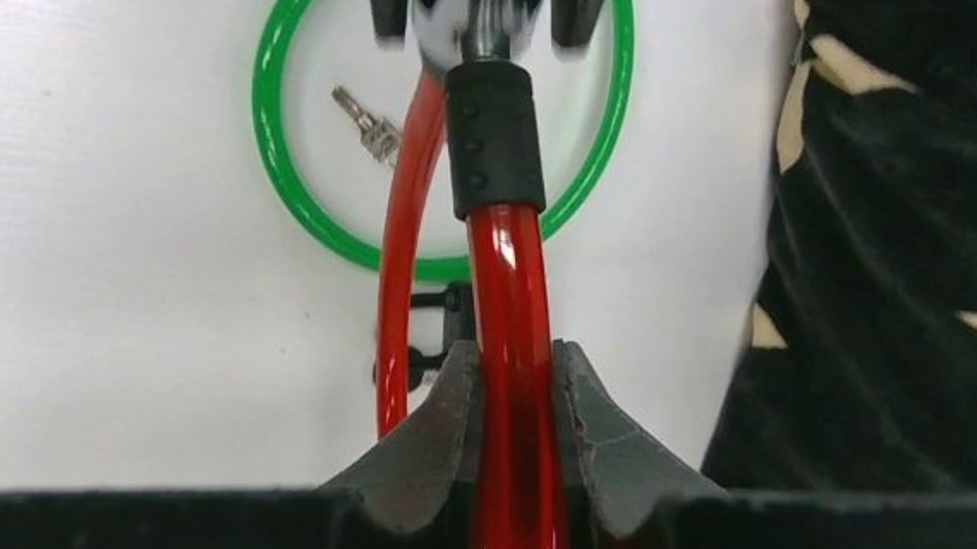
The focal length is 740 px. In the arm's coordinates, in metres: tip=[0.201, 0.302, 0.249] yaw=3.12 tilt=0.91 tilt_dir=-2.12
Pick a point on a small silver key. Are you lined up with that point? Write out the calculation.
Small silver key: pixel (382, 132)
Where the gripper would land, going straight down: (251, 249)
Gap right in the picture ≈ 0.065 m
Gap up in the picture ≈ 0.055 m
Picture right, in the arm's axes = (cos(yaw), sin(yaw)) = (cos(3.12), sin(3.12)) = (-1.000, 0.022)
Picture up, in the arm's axes = (-sin(yaw), cos(yaw)) = (-0.022, -1.000)
Move = gap right × picture right + gap up × picture up = 0.065 × (-1.000, 0.022) + 0.055 × (-0.022, -1.000) = (-0.066, -0.054) m
Goal = tip + move = (0.201, 0.302) + (-0.066, -0.054) = (0.135, 0.248) m
Length of the move = √((-0.066)² + (-0.054)²) = 0.085 m
Lined up (within 0.02 m)? 0.085 ≥ 0.02, so no
